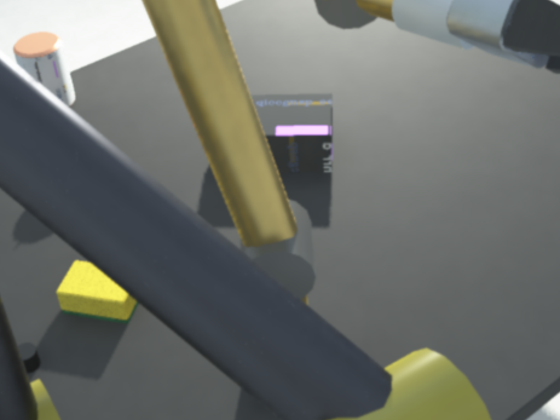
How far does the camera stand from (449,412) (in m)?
0.399

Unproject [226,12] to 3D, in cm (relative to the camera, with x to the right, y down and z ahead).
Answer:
(-9.6, -35.5, 160.9)

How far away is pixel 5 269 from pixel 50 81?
0.349m

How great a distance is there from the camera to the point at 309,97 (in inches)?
50.00

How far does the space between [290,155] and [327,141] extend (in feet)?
0.181

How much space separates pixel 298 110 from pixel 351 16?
0.397 metres

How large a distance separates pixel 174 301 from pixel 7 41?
8.578 feet

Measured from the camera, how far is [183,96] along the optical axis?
0.727 meters

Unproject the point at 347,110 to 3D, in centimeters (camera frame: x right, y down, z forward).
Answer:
(10.2, -14.9, 135.2)

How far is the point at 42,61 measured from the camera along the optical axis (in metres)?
1.326

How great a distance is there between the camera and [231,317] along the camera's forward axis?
391 millimetres

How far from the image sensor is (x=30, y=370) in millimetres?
996

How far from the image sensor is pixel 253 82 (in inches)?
56.15

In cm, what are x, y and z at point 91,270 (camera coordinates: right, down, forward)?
(-22.4, 7.2, 106.4)

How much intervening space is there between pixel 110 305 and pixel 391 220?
0.373m

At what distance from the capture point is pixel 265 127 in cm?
122.0

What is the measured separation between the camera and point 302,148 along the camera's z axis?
1.217 meters
